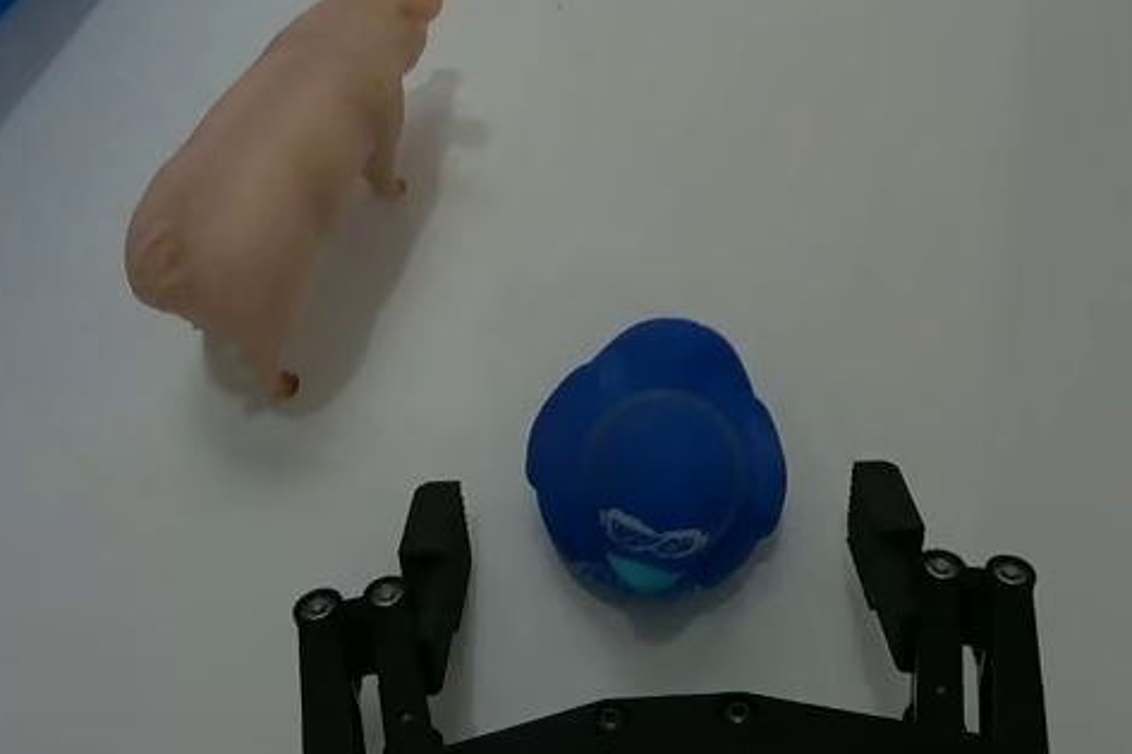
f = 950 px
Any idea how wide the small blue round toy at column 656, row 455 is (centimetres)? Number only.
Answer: 4.7
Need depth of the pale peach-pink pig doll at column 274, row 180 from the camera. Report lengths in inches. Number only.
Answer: 6.4
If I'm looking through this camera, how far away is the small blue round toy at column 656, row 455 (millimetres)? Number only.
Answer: 150
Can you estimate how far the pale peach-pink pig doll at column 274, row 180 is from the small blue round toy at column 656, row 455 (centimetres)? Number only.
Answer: 8.0
